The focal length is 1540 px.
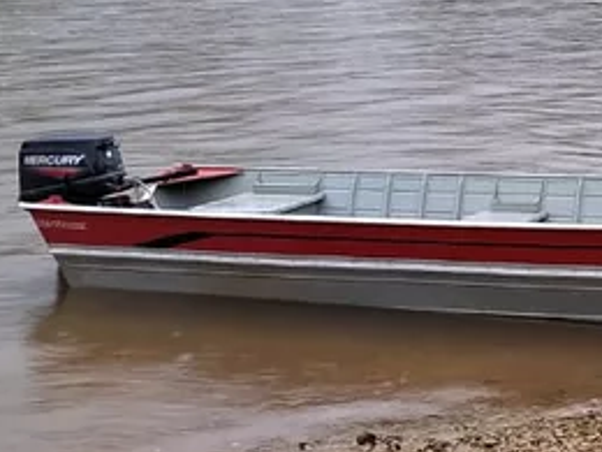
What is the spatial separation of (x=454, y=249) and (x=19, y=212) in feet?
16.5

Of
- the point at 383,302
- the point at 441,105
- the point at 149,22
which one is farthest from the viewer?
the point at 149,22

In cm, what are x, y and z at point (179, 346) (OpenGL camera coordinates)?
(-70, -70, -920)

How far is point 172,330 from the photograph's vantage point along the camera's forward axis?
9531 mm

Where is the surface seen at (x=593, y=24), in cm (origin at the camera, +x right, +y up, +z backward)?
(503, 346, -2604)

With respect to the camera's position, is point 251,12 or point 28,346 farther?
point 251,12

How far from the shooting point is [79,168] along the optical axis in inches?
412

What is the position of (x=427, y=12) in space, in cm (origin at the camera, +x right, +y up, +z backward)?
(235, 398, -2862)

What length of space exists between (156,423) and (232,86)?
12104 millimetres

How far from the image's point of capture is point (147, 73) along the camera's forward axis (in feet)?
69.3

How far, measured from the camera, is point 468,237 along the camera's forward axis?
8768mm

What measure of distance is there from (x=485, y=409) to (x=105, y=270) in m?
3.31

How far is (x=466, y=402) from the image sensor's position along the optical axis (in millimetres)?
7885

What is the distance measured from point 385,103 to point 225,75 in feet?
11.5

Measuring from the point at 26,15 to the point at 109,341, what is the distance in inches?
828

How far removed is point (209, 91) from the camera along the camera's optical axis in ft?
63.3

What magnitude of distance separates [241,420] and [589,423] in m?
1.74

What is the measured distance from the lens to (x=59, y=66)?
2205 cm

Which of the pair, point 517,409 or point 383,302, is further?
point 383,302

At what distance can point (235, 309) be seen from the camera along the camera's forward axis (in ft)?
32.1

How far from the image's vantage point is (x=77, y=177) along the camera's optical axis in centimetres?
1045

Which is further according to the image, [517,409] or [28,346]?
[28,346]

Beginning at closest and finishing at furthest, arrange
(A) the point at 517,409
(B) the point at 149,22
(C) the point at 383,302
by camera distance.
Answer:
1. (A) the point at 517,409
2. (C) the point at 383,302
3. (B) the point at 149,22
